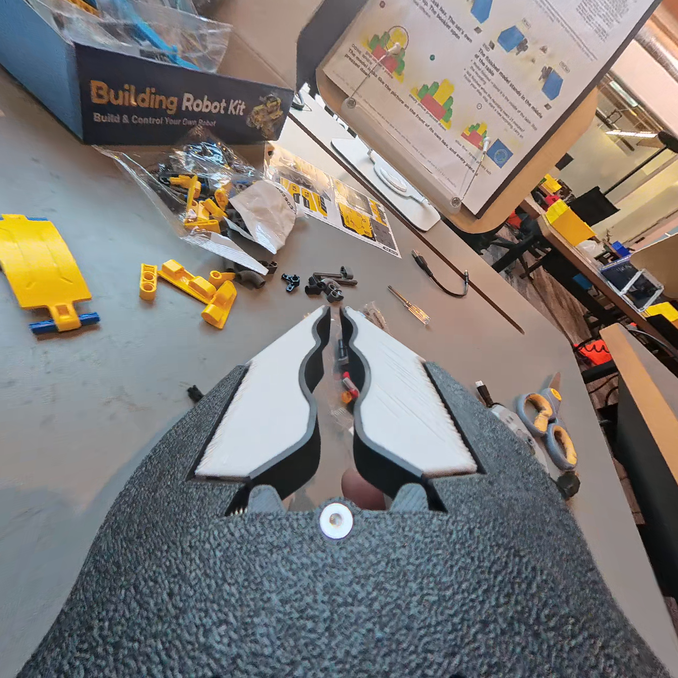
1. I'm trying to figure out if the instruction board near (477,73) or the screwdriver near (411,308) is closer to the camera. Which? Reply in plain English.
Out of the instruction board near (477,73) and the screwdriver near (411,308), closest to the camera is the screwdriver.
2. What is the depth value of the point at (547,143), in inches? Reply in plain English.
The distance from the camera to the point at (547,143) is 15.5 in.
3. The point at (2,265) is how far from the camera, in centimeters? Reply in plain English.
Looking through the camera, the point at (2,265) is about 12.3 cm away.
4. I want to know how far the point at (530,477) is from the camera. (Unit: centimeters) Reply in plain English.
Seen from the camera, the point at (530,477) lies at a depth of 6.3 cm.
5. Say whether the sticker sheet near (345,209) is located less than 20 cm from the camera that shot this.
no
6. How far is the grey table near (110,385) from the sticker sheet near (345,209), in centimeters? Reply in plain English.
The 3D distance between the grey table near (110,385) and the sticker sheet near (345,209) comes to 32.9 cm.
